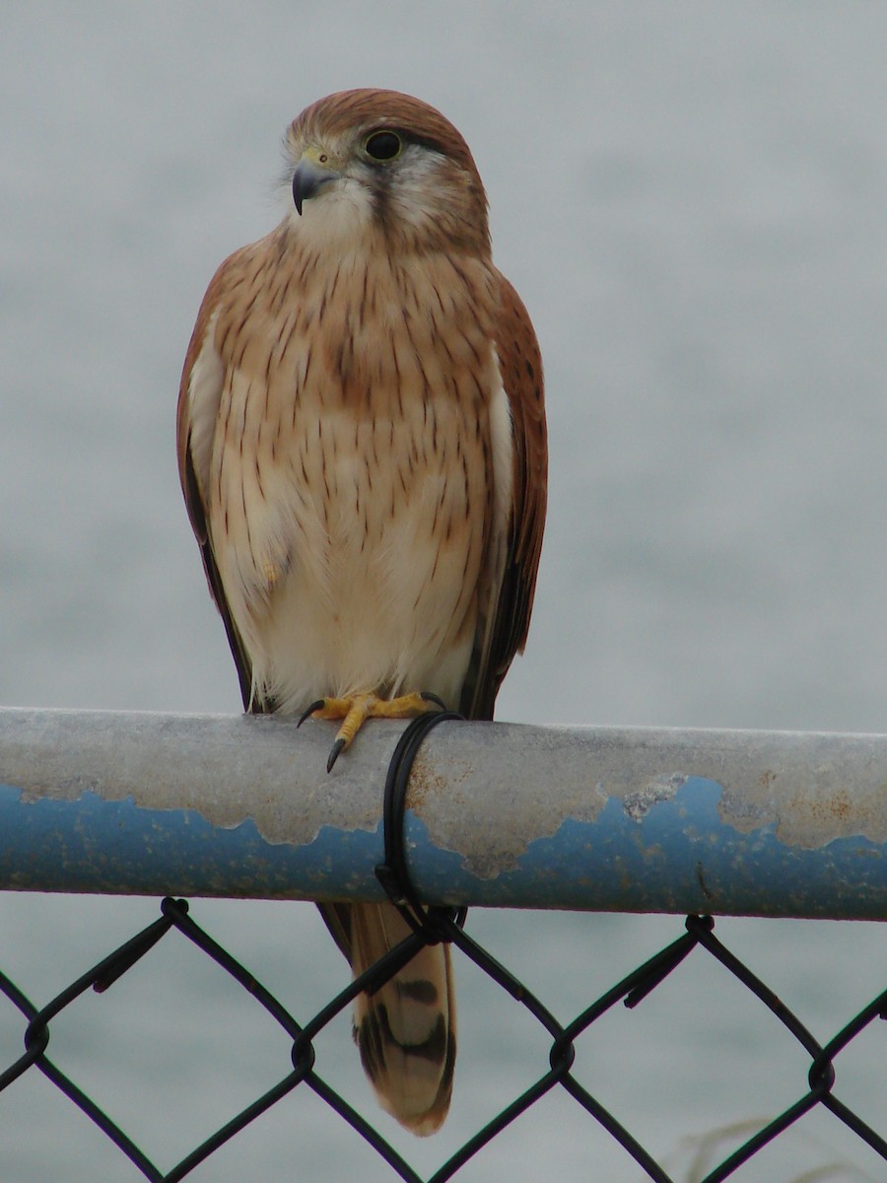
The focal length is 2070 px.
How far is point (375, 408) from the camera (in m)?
0.546
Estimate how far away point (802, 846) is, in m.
0.329
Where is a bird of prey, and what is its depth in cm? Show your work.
Pixel: (371, 480)
Edges: (356, 90), (398, 1119)
Apparent size = √((398 − 356)² + (1119 − 90)²) = 1030 px
Actual size ≈ 28.0 cm
Depth = focal length × actual size ÷ apparent size = 2070 × 28.0 ÷ 1030 = 56.3 cm
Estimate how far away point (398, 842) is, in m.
0.342
